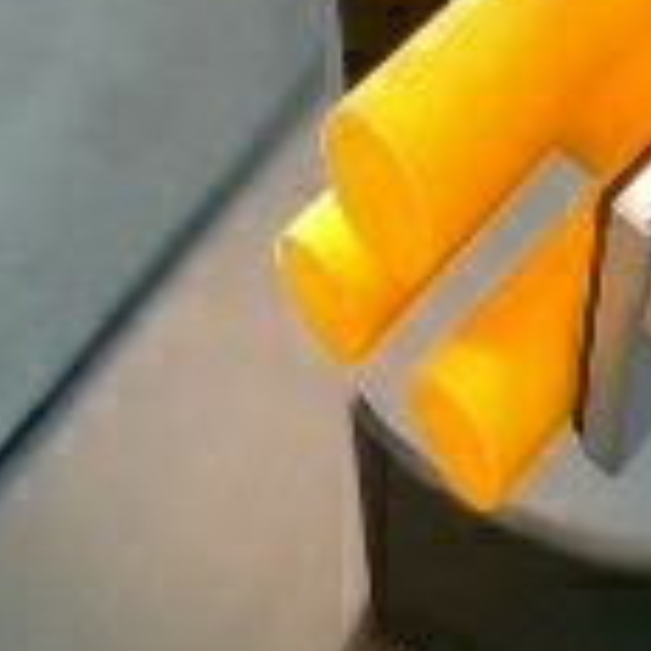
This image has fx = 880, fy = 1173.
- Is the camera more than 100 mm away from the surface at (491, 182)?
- yes
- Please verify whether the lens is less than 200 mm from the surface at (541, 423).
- yes
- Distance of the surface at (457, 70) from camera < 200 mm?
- yes
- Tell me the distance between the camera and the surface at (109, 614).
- 332 mm
